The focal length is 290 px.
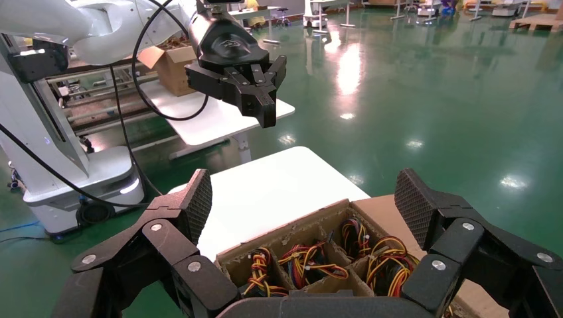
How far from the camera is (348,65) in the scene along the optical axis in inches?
161.34

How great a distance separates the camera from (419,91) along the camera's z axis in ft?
10.558

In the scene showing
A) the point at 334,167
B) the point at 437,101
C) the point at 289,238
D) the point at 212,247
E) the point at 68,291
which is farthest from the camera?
the point at 437,101

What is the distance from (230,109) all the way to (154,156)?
1.191 metres

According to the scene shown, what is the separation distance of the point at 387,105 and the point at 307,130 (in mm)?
970

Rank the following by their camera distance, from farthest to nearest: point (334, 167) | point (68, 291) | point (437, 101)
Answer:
point (437, 101) → point (334, 167) → point (68, 291)

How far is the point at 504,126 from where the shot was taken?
246.4 cm

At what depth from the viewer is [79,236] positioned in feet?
5.717

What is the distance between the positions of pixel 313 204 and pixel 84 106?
7.165 ft

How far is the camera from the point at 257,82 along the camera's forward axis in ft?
1.021

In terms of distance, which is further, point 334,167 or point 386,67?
point 386,67

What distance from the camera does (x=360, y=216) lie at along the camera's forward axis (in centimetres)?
50.5

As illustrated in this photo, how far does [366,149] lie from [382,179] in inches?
15.62

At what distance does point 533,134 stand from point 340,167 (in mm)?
1642

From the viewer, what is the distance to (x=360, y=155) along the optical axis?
2.268 m

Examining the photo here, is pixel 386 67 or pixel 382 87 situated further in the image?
pixel 386 67

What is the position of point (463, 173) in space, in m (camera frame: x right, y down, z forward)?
(1.246, 0.076, 1.992)

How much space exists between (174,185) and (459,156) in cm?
212.7

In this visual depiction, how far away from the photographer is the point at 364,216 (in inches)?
19.68

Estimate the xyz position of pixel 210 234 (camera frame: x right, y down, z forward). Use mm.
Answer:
(-213, 210, 836)

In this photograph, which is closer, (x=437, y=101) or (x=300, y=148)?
(x=300, y=148)

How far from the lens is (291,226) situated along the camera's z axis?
48.7 cm

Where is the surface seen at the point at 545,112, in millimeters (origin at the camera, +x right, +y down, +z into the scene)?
(2381, -450, 2611)
